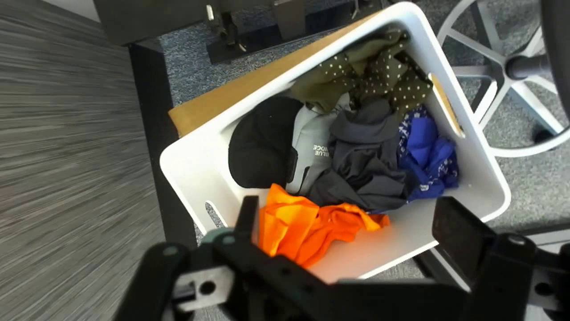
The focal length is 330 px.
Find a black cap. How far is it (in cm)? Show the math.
Location: (262, 143)
Edges: (231, 138), (291, 145)
Apparent size = √((291 − 231)² + (145 − 138)²) = 60 px
True size ≈ 10.1 cm
Distance = focal length × true size ÷ apparent size = 330 × 10.1 ÷ 60 = 55.5 cm
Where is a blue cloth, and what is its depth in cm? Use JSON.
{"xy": [428, 152], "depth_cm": 50.4}
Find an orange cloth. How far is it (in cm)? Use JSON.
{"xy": [303, 227], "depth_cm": 52.6}
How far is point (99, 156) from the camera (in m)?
0.813
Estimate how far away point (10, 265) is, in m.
0.545
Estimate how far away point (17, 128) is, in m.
0.592
